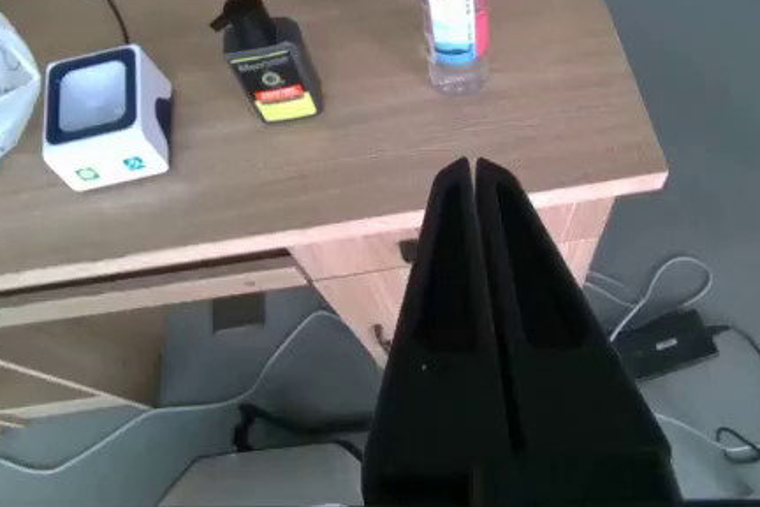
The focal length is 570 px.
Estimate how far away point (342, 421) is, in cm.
109.0
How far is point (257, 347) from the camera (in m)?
1.177
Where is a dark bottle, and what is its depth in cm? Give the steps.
Location: (270, 66)
Edges: (234, 74), (304, 40)
Span in pixels = sqrt((304 - 234)^2 + (74 - 40)^2) = 78 px
Actual span ≈ 6.7 cm
Depth = focal length * actual span / span in pixels = 570 * 6.7 / 78 = 49.0 cm
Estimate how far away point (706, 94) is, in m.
1.434
